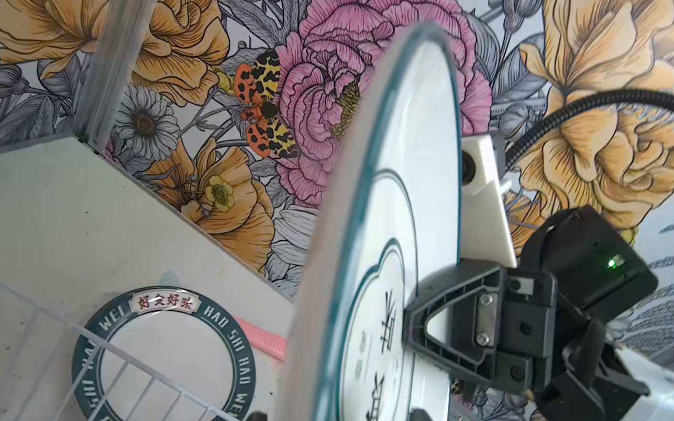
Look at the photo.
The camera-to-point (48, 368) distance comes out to 340 millimetres.
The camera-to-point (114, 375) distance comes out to 363 millimetres.
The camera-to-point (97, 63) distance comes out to 574 millimetres.
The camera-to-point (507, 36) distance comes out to 486 millimetres.
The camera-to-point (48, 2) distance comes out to 454 millimetres.
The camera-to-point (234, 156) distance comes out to 620 millimetres.
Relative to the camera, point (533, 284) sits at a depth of 206 millimetres.
